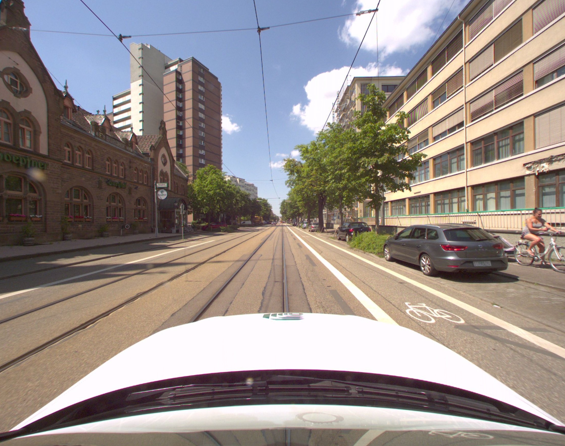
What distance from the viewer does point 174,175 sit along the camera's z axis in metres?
34.1

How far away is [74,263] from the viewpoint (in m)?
9.87

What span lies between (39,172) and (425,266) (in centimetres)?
2058

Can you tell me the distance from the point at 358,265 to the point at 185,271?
5.69m

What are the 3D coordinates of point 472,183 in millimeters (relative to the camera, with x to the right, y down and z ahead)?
(17883, -3698, 23469)

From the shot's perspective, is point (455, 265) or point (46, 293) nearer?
point (46, 293)

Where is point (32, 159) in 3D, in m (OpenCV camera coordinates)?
(-14.58, -3.68, 14.18)

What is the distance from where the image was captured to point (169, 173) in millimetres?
32279

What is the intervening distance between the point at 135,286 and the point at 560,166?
79.7ft

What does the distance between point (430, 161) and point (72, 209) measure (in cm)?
3581

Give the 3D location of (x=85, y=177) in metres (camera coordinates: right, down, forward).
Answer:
(-15.08, -3.48, 18.68)

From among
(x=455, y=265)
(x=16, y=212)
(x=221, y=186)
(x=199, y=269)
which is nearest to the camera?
(x=455, y=265)

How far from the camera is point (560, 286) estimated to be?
554cm

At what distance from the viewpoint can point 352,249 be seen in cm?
1389

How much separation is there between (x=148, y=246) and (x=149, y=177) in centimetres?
1453

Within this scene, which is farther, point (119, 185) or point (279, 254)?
point (119, 185)

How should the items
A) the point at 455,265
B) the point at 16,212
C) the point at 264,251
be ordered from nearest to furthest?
the point at 455,265 → the point at 264,251 → the point at 16,212

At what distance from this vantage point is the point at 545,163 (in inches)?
670

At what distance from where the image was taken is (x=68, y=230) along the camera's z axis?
1688cm

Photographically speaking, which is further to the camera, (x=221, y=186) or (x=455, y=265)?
(x=221, y=186)

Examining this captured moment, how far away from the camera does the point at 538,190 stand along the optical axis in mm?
17725

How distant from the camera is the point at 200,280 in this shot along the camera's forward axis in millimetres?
6460

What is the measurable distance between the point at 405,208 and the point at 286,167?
787 inches
